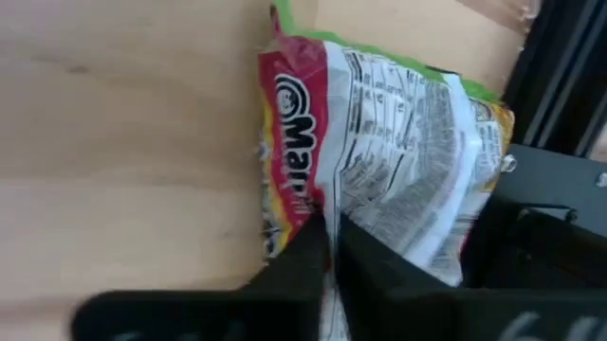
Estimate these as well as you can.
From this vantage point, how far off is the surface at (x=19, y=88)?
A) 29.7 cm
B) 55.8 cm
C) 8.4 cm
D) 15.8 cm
C) 8.4 cm
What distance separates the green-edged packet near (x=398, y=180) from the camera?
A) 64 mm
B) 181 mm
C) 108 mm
C) 108 mm
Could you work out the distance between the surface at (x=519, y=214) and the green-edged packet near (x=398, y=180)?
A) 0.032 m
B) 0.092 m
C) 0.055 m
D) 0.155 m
B) 0.092 m
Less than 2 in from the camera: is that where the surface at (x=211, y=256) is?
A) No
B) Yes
A) No
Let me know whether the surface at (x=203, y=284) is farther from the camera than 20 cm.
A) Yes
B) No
B) No
